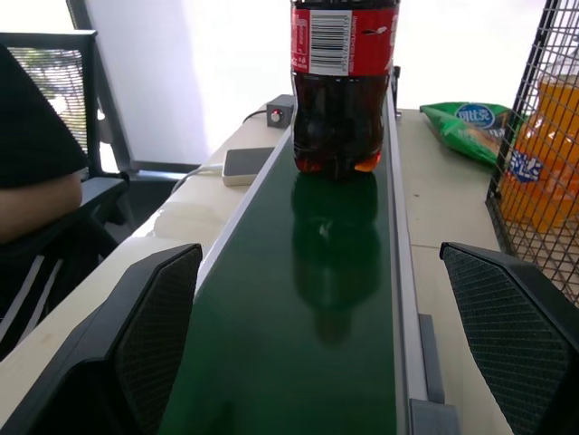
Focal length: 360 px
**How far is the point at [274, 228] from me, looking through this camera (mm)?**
190

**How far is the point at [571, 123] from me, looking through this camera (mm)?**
236

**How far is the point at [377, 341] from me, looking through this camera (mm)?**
130

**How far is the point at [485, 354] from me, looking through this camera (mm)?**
80

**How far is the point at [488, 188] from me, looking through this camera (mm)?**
348

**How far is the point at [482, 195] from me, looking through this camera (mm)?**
370

